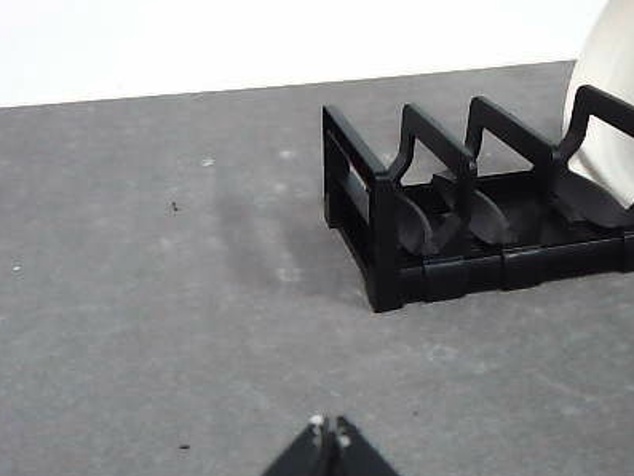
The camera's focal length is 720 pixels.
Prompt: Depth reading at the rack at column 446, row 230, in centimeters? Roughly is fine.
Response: The camera sees the rack at column 446, row 230 at a depth of 40 centimetres.

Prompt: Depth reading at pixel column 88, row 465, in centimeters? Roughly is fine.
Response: The camera sees pixel column 88, row 465 at a depth of 29 centimetres.

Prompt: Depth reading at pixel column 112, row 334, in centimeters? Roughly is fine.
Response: The camera sees pixel column 112, row 334 at a depth of 37 centimetres.

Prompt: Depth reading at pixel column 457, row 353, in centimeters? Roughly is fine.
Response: The camera sees pixel column 457, row 353 at a depth of 35 centimetres.

